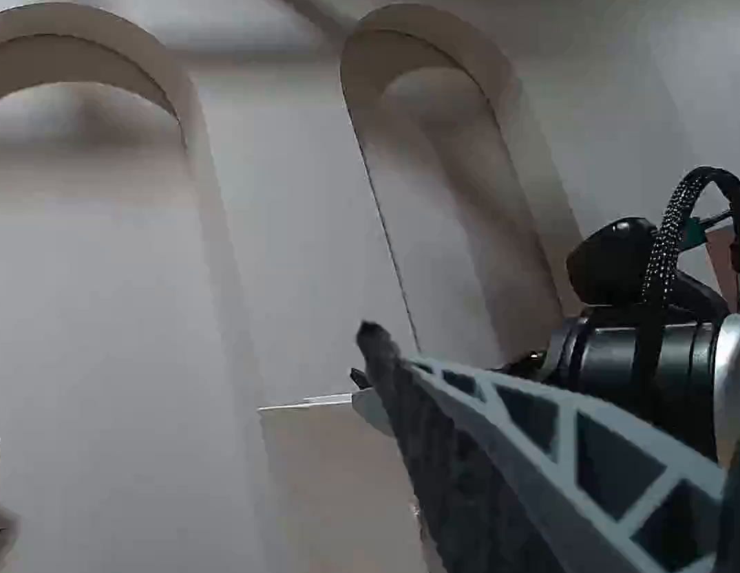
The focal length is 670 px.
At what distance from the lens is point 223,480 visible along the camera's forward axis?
187.4 centimetres

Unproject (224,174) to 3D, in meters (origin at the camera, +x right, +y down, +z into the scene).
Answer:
(-0.387, -0.305, 1.862)

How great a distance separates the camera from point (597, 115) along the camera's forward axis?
2.74 metres

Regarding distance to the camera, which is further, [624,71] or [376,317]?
[624,71]

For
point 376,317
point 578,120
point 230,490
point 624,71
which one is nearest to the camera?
point 230,490

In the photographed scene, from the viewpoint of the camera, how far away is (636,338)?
0.30m

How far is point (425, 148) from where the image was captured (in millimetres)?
2527

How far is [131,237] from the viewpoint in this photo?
1.87m

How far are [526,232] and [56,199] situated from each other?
1704mm

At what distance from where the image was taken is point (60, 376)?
1690 mm

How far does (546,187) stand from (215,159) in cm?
128.3

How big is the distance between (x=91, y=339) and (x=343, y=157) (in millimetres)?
934

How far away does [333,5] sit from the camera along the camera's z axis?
2.22m

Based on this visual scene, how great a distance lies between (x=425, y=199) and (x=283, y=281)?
0.78m

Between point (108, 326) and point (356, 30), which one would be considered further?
point (356, 30)

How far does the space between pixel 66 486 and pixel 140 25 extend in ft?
4.34

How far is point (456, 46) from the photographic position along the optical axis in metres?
2.64

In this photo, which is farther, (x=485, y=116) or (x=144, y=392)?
(x=485, y=116)

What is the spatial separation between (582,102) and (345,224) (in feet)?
4.04

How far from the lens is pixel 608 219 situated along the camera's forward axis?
2606mm

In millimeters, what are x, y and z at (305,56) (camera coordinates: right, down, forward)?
(-172, -726, 2109)

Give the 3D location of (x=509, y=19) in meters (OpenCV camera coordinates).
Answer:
(0.572, -1.008, 2.651)

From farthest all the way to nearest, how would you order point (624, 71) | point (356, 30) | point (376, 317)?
point (624, 71) > point (356, 30) > point (376, 317)
